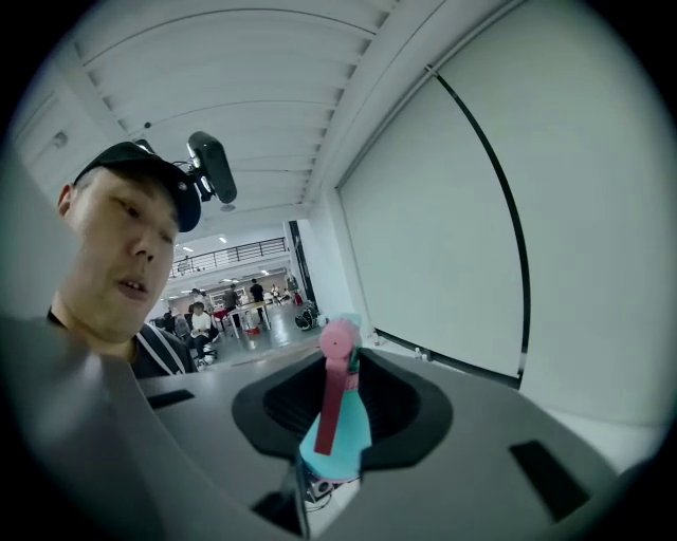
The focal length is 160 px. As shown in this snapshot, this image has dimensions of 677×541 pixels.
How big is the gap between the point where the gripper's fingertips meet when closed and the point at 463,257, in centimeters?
110.3

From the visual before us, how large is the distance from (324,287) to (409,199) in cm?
260.0

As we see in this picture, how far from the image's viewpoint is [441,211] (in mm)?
938

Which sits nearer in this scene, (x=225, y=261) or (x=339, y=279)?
(x=339, y=279)

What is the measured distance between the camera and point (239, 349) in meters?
3.08

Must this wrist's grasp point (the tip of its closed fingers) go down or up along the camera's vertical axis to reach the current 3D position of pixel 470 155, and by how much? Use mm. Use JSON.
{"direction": "up", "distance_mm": 718}

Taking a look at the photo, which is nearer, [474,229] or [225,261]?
[474,229]

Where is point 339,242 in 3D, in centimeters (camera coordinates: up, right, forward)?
(43.1, -6.1, 220.3)

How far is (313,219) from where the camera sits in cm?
293.5

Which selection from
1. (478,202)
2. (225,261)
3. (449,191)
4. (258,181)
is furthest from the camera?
(225,261)

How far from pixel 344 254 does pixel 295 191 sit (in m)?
1.50

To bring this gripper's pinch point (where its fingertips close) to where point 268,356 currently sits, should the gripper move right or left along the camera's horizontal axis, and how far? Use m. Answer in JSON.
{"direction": "left", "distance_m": 1.421}

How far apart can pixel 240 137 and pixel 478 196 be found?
2033 mm

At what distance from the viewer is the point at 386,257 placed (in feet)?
5.28

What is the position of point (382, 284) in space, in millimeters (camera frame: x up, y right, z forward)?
(-132, 448, 1801)

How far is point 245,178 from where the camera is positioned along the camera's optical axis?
1.77m

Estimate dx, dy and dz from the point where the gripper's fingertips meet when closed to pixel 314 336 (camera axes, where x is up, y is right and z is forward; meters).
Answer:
(-1.291, -0.601, 3.120)

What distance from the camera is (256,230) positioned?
6332 mm

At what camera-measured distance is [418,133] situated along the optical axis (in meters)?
0.87

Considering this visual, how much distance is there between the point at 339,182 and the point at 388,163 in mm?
1009

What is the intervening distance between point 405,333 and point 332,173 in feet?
7.00

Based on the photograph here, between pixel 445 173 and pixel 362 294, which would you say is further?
pixel 362 294

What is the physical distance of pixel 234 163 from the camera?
1.43m

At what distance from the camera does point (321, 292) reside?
3.79 meters

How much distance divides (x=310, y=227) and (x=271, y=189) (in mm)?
1175

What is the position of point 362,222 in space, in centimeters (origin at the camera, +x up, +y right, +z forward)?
(61.4, 22.8, 186.5)

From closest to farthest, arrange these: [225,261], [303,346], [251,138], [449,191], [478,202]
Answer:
[478,202]
[449,191]
[251,138]
[303,346]
[225,261]
